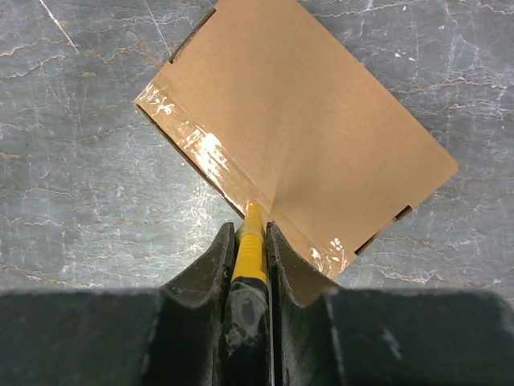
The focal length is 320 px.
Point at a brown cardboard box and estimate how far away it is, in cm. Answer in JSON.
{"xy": [271, 108], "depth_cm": 22.1}
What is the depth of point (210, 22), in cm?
22.2
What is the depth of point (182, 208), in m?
0.28
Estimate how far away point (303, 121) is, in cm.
21.8
